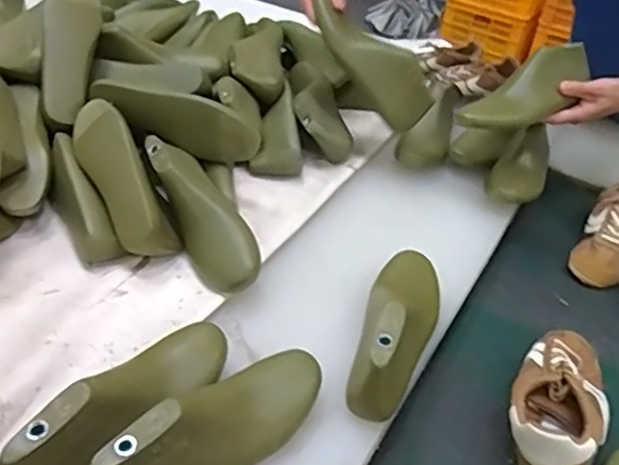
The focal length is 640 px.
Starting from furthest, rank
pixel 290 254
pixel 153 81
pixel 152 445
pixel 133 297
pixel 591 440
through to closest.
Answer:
pixel 153 81, pixel 290 254, pixel 133 297, pixel 591 440, pixel 152 445

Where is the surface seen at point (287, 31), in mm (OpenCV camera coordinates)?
(-40, -360, 1142)

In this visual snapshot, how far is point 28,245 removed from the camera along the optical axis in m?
0.777

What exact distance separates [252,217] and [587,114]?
511 millimetres

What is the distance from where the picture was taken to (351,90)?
1118mm

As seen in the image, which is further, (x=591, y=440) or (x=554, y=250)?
(x=554, y=250)

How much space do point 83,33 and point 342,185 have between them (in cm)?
42.2

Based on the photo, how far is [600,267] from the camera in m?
0.883

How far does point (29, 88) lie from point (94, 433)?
560 millimetres

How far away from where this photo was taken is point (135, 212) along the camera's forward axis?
2.388 ft

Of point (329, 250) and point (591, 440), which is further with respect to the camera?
point (329, 250)

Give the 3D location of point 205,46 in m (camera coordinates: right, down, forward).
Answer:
(-0.191, -0.340, 1.164)

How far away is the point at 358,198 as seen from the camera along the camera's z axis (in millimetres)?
902

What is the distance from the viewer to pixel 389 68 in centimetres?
91.7

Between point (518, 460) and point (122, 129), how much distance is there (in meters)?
0.586

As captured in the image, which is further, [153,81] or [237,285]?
[153,81]

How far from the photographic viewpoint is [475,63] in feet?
4.015

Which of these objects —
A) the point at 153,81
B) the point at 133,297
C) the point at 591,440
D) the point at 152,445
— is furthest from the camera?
the point at 153,81

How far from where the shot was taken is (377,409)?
59.0 centimetres

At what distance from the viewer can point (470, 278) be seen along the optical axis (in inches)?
31.89

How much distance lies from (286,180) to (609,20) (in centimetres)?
60.2

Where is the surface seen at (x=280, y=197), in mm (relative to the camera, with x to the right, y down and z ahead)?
(-41, -50, 908)

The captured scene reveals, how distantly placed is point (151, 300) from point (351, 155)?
0.417 metres
